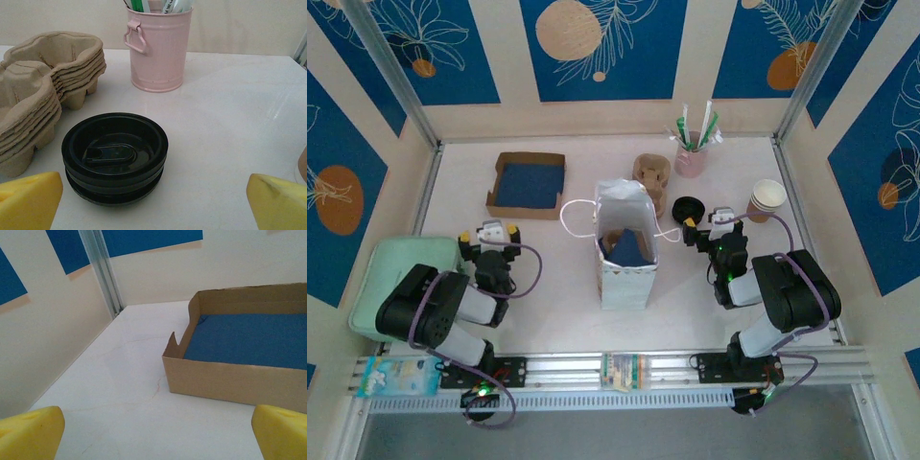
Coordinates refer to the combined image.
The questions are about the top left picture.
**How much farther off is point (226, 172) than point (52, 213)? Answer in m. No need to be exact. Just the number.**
0.10

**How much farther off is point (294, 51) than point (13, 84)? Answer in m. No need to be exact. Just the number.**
0.26

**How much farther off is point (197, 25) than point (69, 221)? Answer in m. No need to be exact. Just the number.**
0.28

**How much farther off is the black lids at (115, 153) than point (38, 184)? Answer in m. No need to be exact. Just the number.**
0.10

